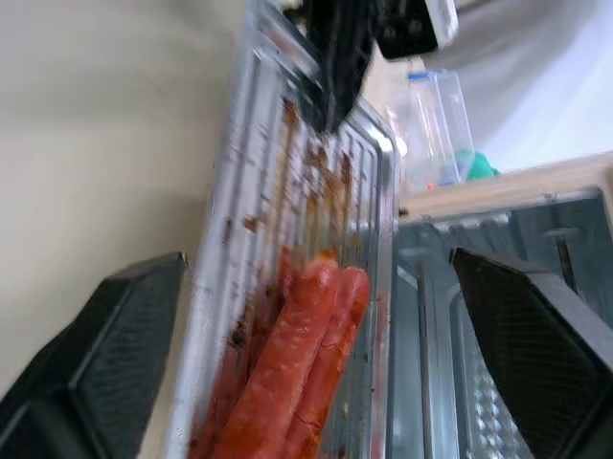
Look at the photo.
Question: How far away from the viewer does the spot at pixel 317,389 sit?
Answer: Close to 5.6 inches.

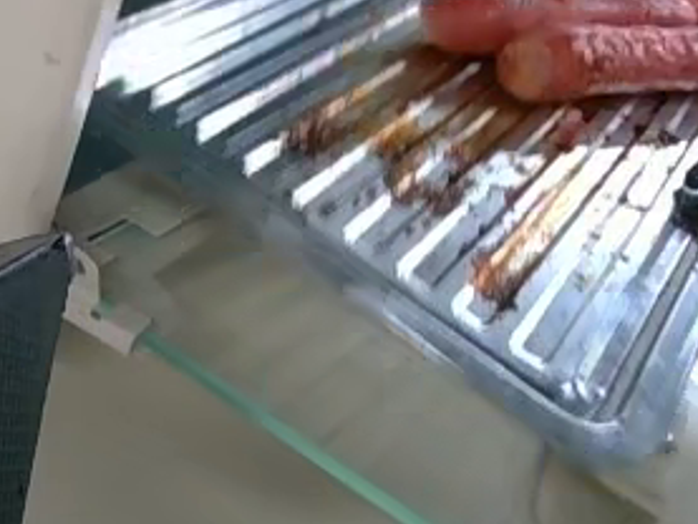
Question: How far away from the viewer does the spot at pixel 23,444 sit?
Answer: Close to 3.5 inches.

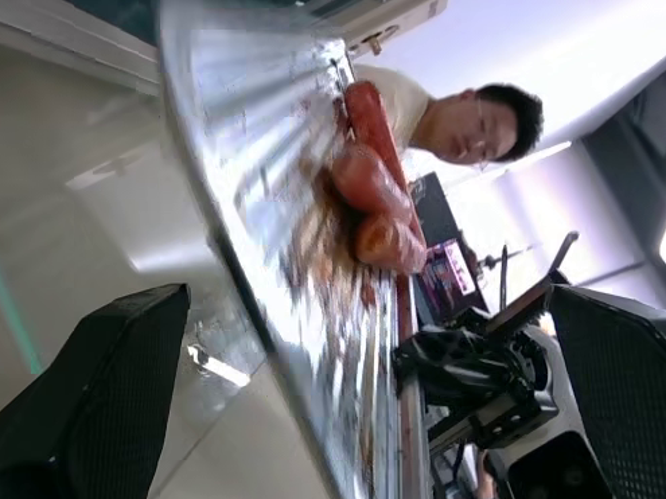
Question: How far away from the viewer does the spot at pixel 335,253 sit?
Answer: Close to 6.1 inches.

